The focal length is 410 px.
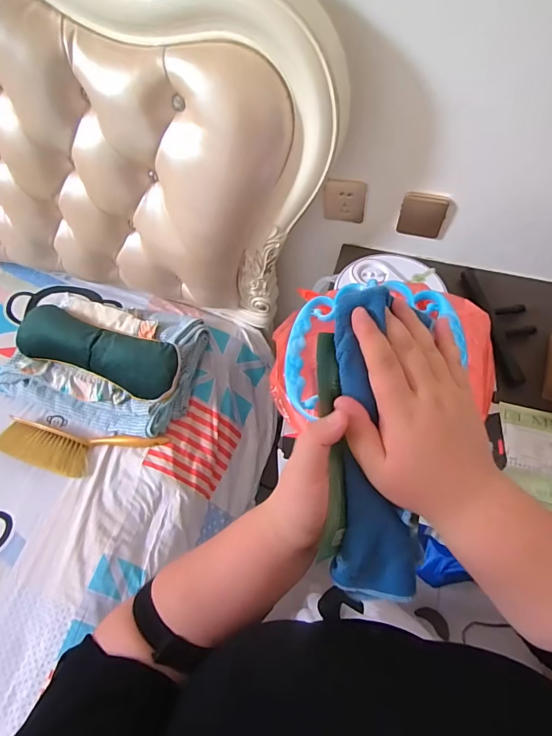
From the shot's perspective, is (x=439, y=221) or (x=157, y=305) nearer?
(x=439, y=221)

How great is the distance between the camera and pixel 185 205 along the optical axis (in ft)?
2.640

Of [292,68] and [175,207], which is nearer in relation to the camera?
[292,68]

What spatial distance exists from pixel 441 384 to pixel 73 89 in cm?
82.9

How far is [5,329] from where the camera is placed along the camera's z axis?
4.188ft

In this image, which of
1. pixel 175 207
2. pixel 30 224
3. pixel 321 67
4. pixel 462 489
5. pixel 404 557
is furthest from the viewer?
pixel 30 224

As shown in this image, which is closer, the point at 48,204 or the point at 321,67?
the point at 321,67

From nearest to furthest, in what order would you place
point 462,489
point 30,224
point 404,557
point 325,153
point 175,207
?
point 462,489 < point 404,557 < point 325,153 < point 175,207 < point 30,224

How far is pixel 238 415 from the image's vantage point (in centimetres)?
106.0

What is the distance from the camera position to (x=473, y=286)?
88.9cm

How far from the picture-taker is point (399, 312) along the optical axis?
0.964ft

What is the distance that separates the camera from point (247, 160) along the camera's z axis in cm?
74.0

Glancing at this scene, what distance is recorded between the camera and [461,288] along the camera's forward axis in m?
0.895

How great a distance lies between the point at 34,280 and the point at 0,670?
100.2cm

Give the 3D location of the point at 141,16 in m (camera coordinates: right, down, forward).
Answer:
(-0.196, -0.507, 0.631)

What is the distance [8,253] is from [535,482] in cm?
139.7

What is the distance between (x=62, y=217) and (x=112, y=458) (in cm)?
58.1

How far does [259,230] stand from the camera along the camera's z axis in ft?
2.858

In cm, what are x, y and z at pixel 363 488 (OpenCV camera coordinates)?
(6.2, 8.7, 29.0)

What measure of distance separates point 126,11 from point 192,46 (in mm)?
111

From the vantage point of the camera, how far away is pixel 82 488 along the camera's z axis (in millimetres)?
895

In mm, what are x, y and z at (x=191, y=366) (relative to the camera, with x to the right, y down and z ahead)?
(-209, 0, 1012)

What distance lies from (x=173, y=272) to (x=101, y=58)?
0.416 m
